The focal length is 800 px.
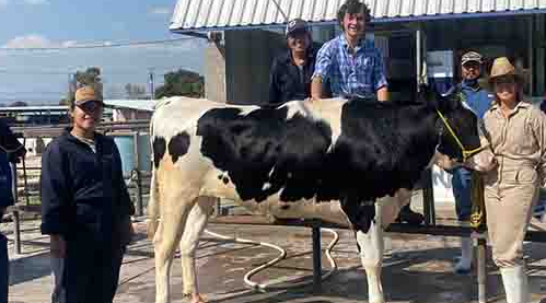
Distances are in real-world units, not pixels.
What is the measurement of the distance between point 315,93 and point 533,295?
7.97 ft

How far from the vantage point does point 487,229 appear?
576cm

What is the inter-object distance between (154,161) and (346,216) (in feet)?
4.99

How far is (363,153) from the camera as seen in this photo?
224 inches

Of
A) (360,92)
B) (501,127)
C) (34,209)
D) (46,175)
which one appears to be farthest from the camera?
(34,209)

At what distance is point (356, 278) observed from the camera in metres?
7.19

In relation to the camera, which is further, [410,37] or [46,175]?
[410,37]

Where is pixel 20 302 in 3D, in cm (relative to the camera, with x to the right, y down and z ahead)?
(-213, 128, 689)

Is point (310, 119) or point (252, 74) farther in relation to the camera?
point (252, 74)

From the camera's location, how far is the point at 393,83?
13771 mm

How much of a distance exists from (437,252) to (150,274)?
2987 millimetres

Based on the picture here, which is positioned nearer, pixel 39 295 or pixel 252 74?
pixel 39 295

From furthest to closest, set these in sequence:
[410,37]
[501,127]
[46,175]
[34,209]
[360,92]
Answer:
1. [410,37]
2. [34,209]
3. [360,92]
4. [501,127]
5. [46,175]

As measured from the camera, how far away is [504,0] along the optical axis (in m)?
11.1

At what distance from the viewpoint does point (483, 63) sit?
630 centimetres

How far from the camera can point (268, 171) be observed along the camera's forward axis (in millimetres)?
5913

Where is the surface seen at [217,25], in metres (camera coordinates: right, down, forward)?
(-0.85, -1.94, 12.59)

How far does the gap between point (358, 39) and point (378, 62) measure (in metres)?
0.32

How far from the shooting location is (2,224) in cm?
1200

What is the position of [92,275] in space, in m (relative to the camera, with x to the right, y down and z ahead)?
(-1.04, 0.71, 4.66)

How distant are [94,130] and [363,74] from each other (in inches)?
104

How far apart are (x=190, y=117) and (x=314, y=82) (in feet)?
3.45

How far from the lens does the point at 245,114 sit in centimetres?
605
